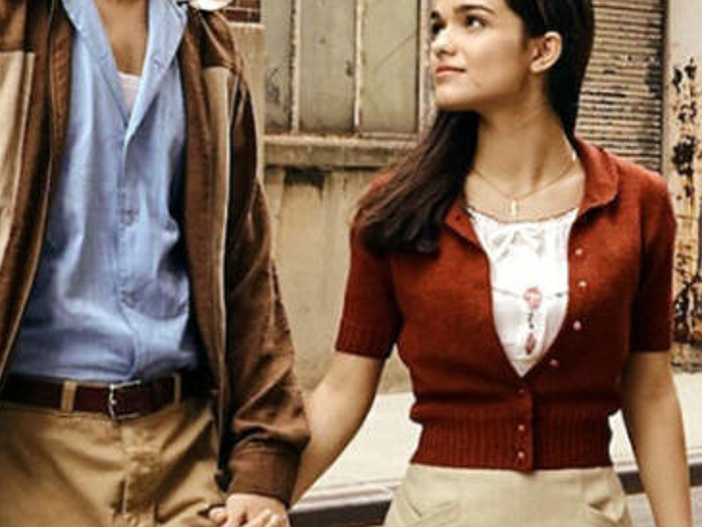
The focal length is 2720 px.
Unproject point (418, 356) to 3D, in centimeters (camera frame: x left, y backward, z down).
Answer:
(-11, -443, 15)

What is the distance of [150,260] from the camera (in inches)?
157

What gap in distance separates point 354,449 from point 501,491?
947 centimetres

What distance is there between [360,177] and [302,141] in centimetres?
62

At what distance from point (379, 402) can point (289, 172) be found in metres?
1.49

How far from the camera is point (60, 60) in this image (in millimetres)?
3897

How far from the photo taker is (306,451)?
4289mm

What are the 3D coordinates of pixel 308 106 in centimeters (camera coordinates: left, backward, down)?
(26, -1665, -96)

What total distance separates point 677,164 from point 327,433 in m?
15.6

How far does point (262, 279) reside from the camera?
425 cm

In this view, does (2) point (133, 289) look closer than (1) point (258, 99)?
Yes

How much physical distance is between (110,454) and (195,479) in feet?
0.54

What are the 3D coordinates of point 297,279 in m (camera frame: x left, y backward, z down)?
(0.33, -16.46, 0.10)

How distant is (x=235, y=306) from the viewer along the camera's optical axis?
4204 millimetres

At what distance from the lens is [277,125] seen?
1645cm

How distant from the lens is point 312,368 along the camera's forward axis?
1672 cm

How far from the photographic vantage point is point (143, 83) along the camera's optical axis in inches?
158

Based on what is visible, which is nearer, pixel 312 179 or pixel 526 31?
pixel 526 31

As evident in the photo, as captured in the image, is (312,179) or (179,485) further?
(312,179)

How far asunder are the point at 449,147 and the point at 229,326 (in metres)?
0.54

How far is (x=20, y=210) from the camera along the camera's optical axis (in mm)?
3843
